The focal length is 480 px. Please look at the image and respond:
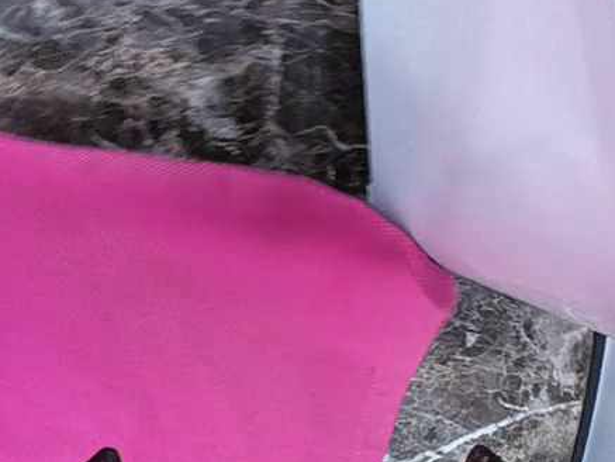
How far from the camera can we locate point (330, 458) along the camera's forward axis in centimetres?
21.7

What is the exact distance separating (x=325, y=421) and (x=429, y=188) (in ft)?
0.42

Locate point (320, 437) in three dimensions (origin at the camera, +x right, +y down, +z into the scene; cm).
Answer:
(0.7, 9.8, 21.6)

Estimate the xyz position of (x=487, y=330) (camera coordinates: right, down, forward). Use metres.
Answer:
(0.097, 0.053, 0.242)

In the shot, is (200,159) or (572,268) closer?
(572,268)

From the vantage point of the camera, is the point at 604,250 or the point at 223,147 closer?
the point at 604,250

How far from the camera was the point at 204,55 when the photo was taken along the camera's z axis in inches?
7.82

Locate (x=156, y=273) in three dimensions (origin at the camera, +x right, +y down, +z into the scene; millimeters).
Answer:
(-62, 18, 192)

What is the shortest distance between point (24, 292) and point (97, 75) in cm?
9.8

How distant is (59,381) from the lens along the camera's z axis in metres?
0.18

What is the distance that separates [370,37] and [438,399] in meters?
0.18

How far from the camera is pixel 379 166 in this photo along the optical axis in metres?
0.19

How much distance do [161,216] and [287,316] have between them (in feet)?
0.23

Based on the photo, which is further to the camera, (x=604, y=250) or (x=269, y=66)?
(x=269, y=66)

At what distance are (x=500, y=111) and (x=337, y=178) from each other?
4.66 inches

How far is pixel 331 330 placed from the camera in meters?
0.21

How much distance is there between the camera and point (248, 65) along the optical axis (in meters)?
0.20

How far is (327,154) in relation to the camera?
0.21 meters

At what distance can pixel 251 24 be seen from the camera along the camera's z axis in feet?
0.67

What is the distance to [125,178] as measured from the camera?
17.8cm

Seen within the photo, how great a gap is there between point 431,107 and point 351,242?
0.241 feet

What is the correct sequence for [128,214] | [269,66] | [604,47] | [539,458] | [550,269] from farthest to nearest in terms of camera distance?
[539,458] > [269,66] > [128,214] > [550,269] > [604,47]

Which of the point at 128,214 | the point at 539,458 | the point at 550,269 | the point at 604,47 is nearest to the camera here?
the point at 604,47
